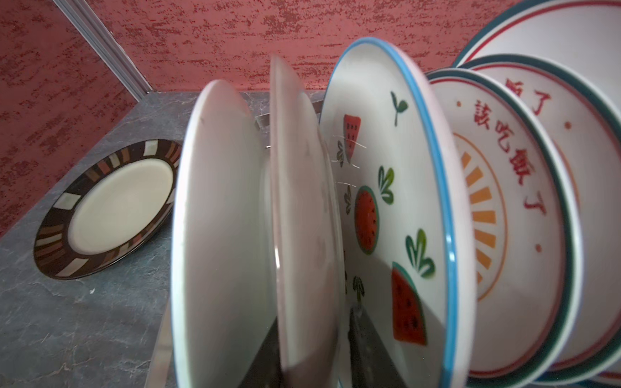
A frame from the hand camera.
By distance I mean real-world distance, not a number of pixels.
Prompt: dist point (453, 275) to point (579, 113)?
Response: 10.1 centimetres

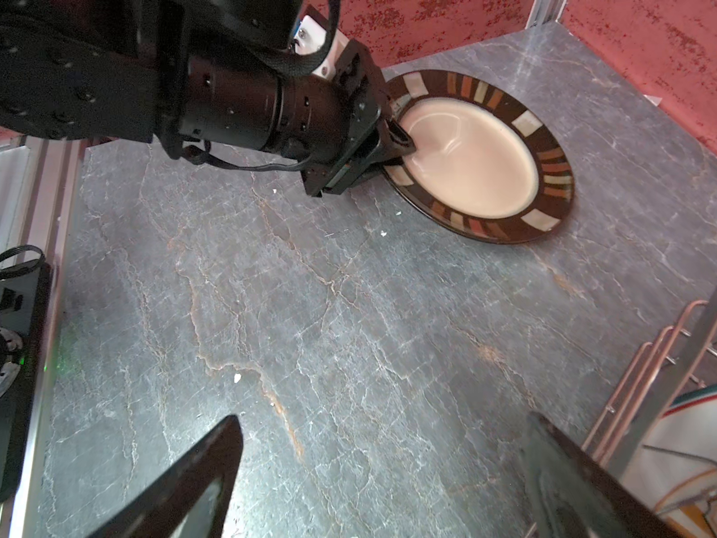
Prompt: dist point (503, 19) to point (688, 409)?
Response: 57.4 centimetres

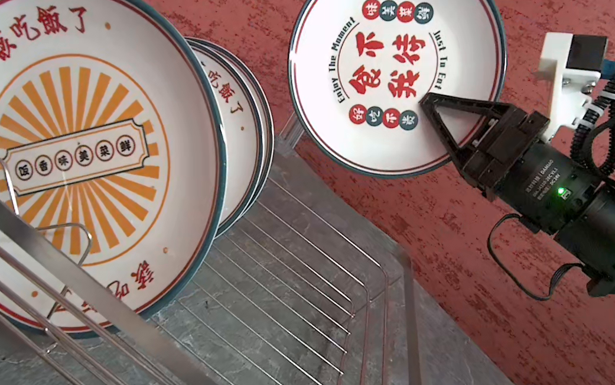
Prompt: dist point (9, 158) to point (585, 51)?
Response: 43.1 centimetres

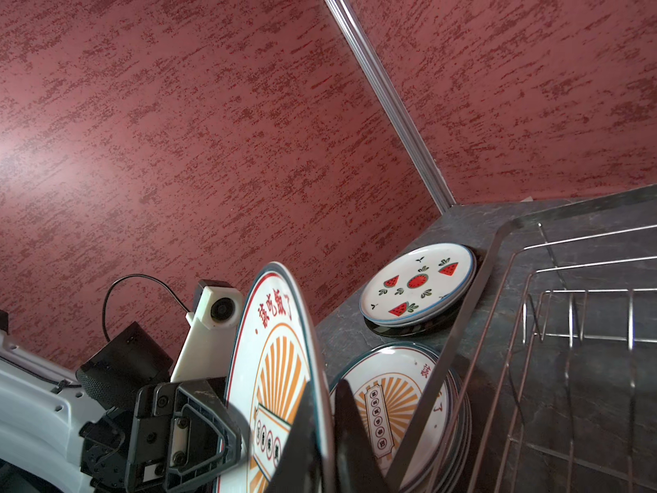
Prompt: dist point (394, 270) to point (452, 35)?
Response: 42.2 centimetres

